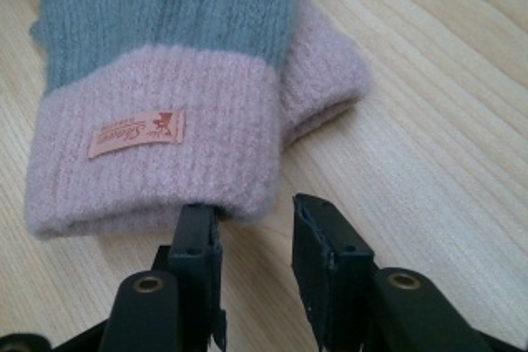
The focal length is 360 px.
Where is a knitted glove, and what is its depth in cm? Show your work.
Pixel: (178, 60)
Edge pixels: (37, 118), (281, 118)
Span in pixels = 281 - 37 = 244 px
True span ≈ 8.2 cm
Distance = focal length · true span / span in pixels = 360 · 8.2 / 244 = 12.1 cm
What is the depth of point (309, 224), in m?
0.084
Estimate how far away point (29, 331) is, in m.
0.129
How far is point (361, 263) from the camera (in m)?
0.070
